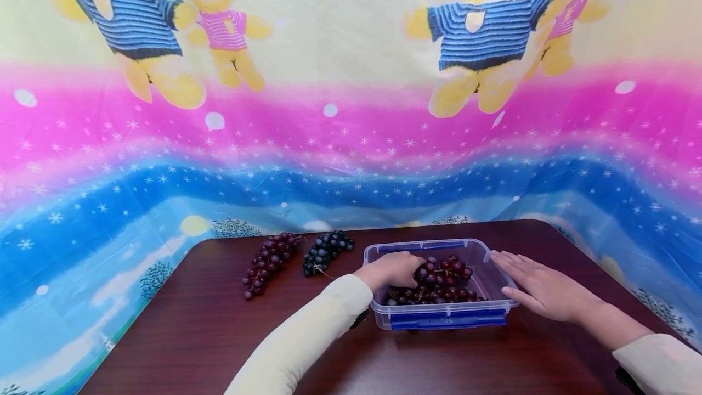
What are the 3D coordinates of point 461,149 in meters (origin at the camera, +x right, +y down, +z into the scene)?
(0.244, -0.113, 0.549)

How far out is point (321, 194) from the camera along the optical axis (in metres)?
0.631

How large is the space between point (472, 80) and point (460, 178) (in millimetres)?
263

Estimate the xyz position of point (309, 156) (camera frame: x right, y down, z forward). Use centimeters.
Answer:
(-8.2, -9.8, 56.3)

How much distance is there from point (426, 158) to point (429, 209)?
7.61 inches

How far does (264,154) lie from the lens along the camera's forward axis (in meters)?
0.605

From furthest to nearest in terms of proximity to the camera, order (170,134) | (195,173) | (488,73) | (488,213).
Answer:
(488,213) > (195,173) > (170,134) > (488,73)

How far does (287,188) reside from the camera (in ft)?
2.196

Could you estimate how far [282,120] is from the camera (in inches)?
20.56

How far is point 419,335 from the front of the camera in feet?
1.532

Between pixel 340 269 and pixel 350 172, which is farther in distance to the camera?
pixel 340 269

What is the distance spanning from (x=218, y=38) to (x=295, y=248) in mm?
512

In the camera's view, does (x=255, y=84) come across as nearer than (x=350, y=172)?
Yes

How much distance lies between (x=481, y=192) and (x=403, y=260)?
357 mm

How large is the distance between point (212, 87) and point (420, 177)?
1.573 ft

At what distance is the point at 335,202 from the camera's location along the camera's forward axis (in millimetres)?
646

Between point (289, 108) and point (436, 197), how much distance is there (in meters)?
0.419

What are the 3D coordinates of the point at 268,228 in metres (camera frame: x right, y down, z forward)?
(-0.219, 0.097, 0.722)

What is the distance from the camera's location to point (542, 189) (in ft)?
2.241

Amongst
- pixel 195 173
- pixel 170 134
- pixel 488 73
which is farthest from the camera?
pixel 195 173

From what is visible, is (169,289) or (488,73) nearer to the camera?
(488,73)

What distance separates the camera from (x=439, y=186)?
621 mm

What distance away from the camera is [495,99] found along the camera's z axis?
1.576ft
